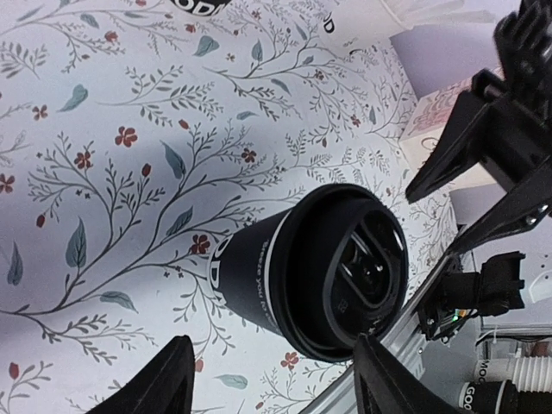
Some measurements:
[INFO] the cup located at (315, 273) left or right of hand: right
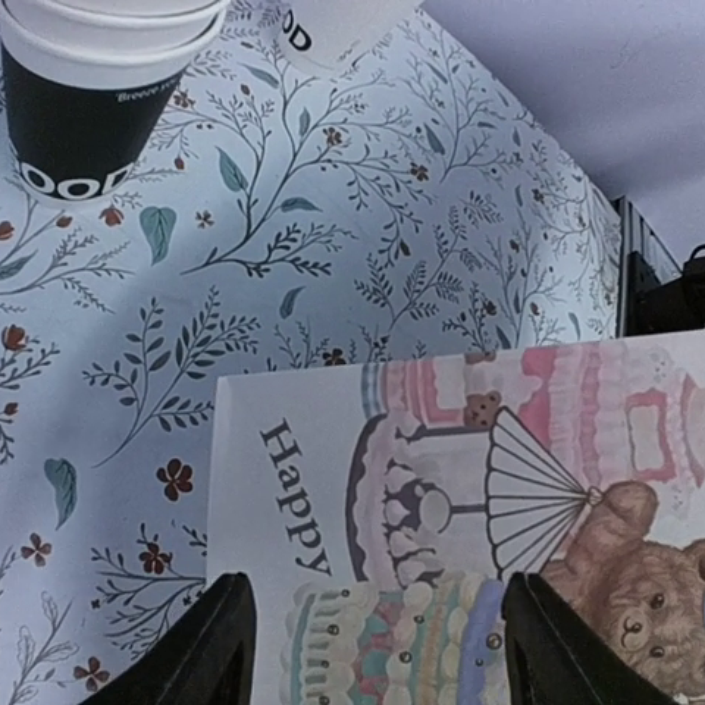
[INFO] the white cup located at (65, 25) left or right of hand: left
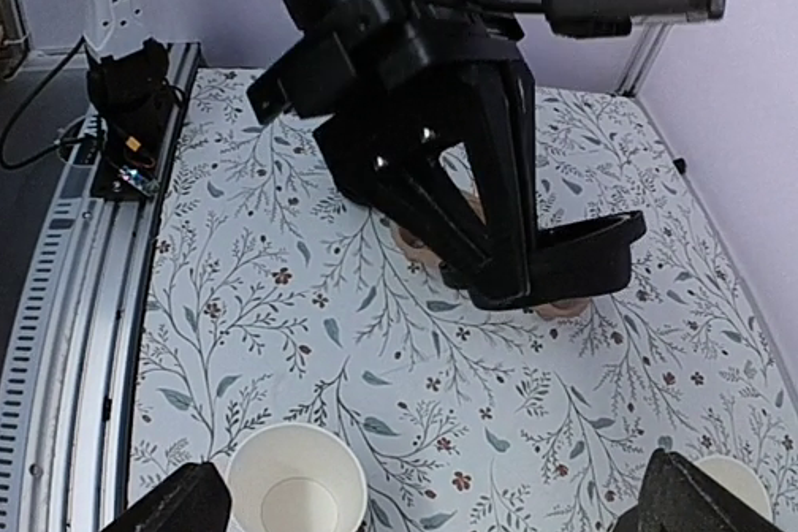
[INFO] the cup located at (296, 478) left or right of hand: left
